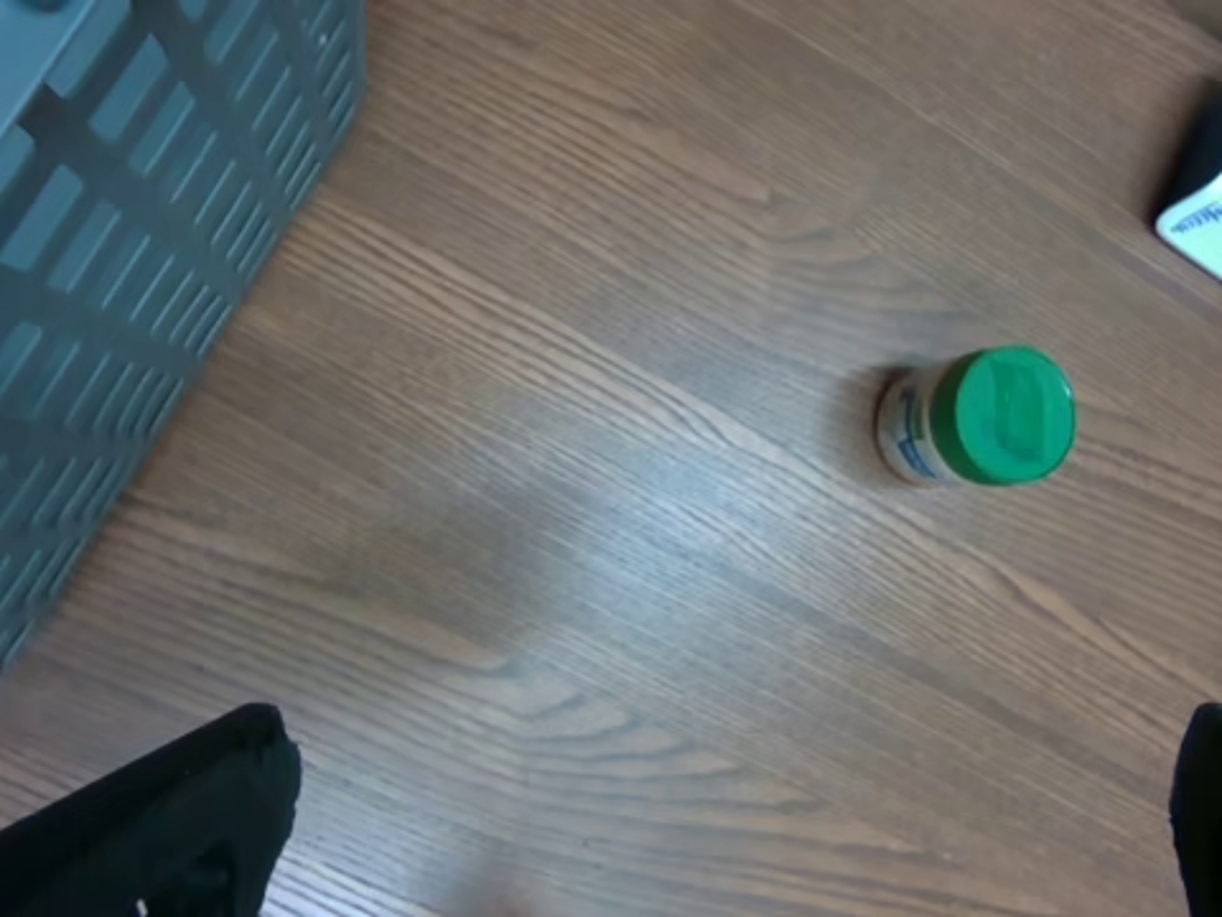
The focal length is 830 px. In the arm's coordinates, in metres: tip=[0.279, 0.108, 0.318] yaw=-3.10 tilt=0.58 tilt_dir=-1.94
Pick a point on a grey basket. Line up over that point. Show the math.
Grey basket: pixel (113, 131)
Going straight down, the gripper lands at: (526, 572)
Error right in the picture ≈ -0.110 m
Error up in the picture ≈ 0.116 m
Picture right, in the arm's axes = (cos(yaw), sin(yaw)) = (cos(-3.10), sin(-3.10)) = (-0.999, -0.042)
Picture up, in the arm's axes = (-sin(yaw), cos(yaw)) = (0.042, -0.999)
Move = error right * picture right + error up * picture up = -0.110 * (-0.999, -0.042) + 0.116 * (0.042, -0.999) = (0.115, -0.111) m
New position = tip + move = (0.279, 0.108) + (0.115, -0.111) = (0.394, -0.003) m
Length of the move = sqrt(0.115^2 + (-0.111)^2) = 0.160 m
Lined up before moving (within 0.02 m)? 0.160 >= 0.02, so no
